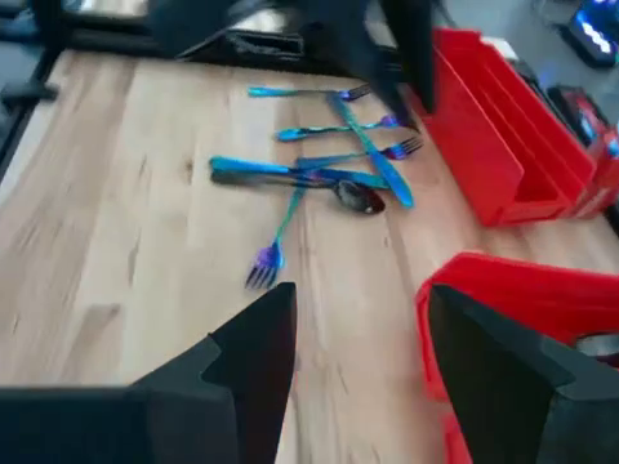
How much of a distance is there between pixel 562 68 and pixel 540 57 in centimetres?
17.7

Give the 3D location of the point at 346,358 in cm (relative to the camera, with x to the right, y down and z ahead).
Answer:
(3.4, 11.5, 37.9)

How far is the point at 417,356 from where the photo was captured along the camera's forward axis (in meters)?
0.391

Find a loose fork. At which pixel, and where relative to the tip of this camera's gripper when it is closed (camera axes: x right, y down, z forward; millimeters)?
(267,264), offset (-57, 15, 316)

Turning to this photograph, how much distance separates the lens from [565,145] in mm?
477

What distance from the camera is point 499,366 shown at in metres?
0.072

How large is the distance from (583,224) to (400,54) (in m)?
0.471

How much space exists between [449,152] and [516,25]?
135.61 inches

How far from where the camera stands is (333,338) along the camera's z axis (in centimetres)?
38.9

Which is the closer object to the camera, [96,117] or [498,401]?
[498,401]

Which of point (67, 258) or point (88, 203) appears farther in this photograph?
point (88, 203)

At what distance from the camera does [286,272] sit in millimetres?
424

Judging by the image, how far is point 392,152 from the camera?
556mm

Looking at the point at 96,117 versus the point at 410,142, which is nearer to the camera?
the point at 96,117

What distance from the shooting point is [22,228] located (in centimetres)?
40.7

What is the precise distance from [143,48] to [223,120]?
16.9 cm

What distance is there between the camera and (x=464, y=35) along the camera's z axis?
59.8 cm

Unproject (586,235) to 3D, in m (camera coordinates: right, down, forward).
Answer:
(0.358, 0.004, 0.523)
